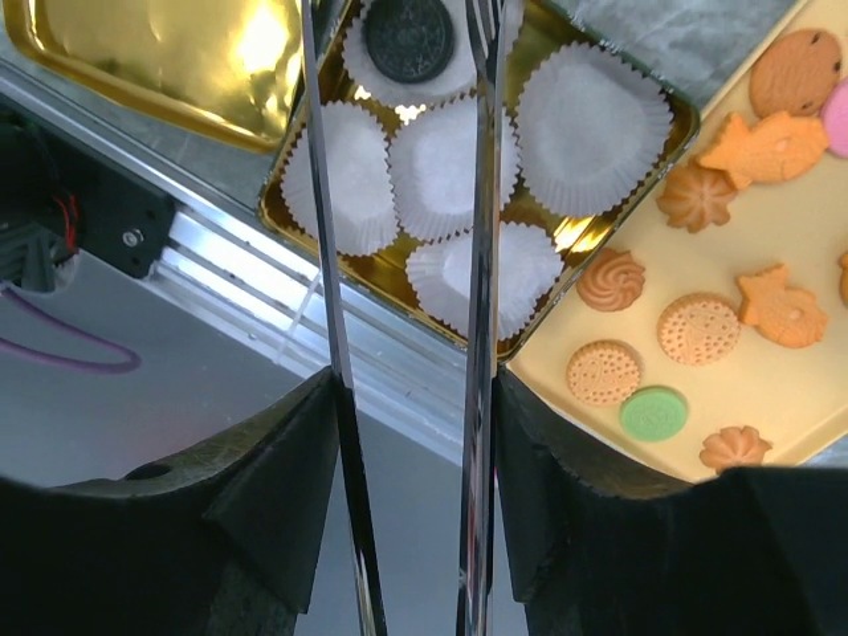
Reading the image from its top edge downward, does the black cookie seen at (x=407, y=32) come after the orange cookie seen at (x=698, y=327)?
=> no
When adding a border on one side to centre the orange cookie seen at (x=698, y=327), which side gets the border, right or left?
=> right
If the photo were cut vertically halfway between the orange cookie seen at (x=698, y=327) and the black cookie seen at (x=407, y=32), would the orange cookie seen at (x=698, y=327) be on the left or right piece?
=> right
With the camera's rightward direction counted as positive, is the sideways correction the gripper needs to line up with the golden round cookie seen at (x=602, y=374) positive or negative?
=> positive
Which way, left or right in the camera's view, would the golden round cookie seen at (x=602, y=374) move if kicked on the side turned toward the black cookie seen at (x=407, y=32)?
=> right
